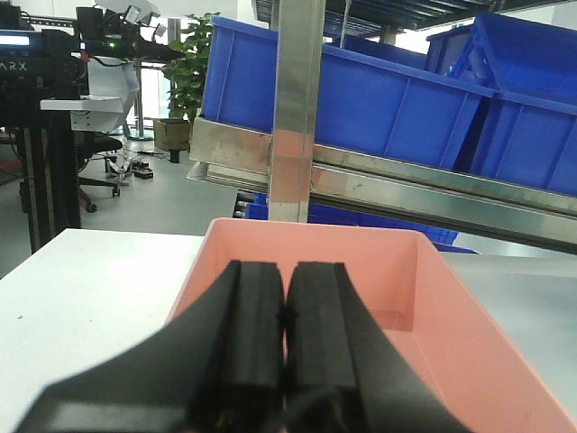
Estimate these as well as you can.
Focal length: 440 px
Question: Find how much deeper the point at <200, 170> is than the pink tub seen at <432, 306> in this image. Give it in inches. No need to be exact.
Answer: Depth difference is 11 in.

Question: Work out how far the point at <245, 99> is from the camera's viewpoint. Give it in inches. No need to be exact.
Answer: The camera is 29 in from the point at <245, 99>.

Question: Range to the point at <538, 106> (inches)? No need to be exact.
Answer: The point at <538, 106> sits about 29 in away.

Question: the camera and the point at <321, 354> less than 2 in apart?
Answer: Nope

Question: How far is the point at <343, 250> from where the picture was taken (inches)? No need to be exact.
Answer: The point at <343, 250> sits about 20 in away.

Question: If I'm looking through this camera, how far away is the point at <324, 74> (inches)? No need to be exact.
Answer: Its depth is about 29 in.

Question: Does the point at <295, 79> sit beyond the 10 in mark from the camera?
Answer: Yep

